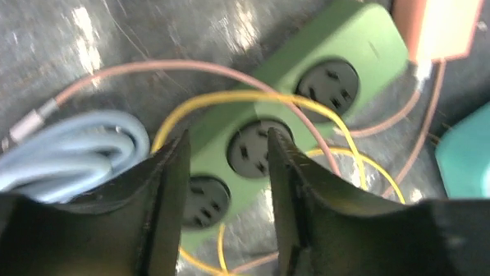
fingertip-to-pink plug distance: 12.9 centimeters
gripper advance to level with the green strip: 3.8 centimeters
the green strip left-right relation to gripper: right
